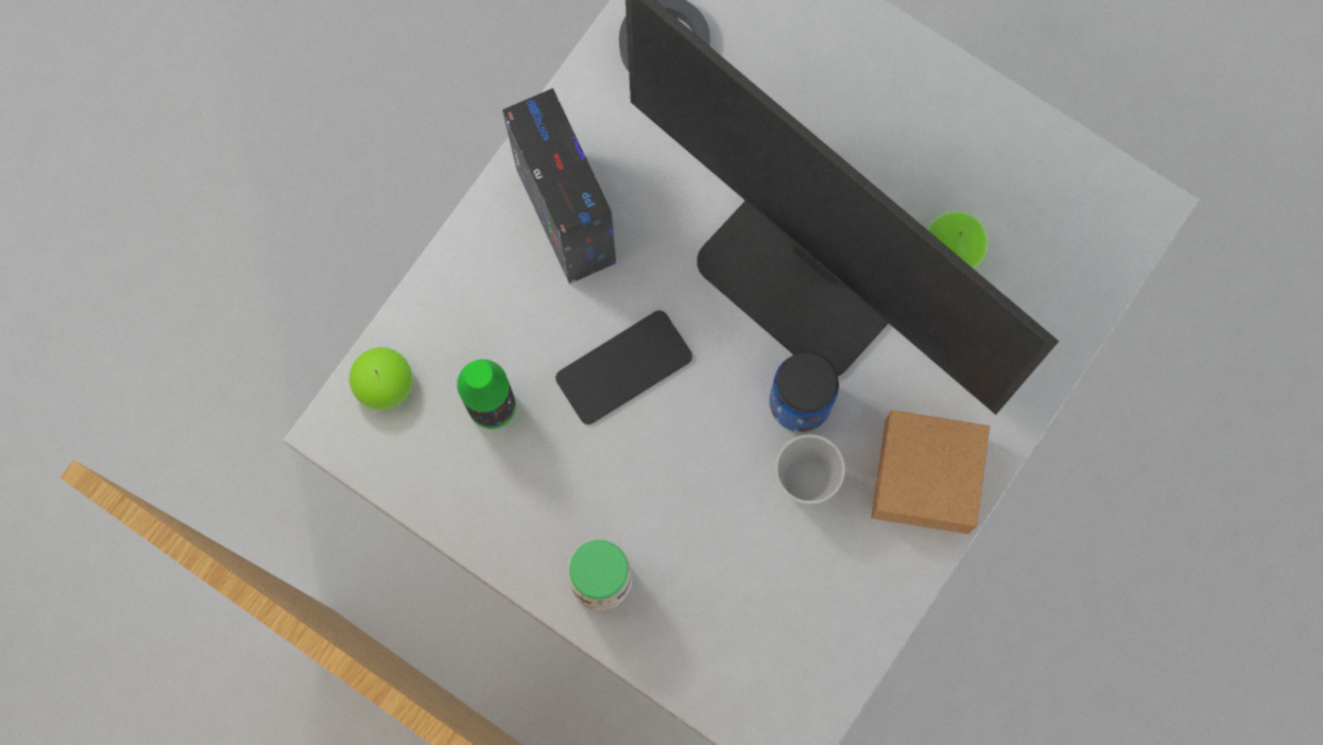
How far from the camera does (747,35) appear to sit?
7.741ft

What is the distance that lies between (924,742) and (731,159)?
1.259 m

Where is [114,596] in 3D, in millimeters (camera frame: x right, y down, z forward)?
(-856, 350, 3102)

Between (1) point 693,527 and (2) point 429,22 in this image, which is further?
(2) point 429,22

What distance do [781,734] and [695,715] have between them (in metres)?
0.097

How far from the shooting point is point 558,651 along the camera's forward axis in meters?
3.082

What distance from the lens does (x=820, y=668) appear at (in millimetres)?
2202

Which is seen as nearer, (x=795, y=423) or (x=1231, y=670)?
(x=795, y=423)

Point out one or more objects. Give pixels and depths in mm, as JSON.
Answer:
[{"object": "jar", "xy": [600, 574], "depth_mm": 2113}, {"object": "box", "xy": [560, 185], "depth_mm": 2103}]

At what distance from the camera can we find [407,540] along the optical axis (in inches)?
122.82

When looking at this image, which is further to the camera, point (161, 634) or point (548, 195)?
point (161, 634)

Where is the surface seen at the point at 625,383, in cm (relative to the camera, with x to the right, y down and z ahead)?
(-4.2, 1.2, 226.2)

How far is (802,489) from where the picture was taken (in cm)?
224.0

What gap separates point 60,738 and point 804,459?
4.703ft

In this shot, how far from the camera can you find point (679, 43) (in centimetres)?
194.9

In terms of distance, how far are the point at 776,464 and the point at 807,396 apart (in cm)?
8.5

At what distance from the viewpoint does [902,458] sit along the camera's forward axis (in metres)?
2.185

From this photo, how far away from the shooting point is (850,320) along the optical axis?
2.275 metres
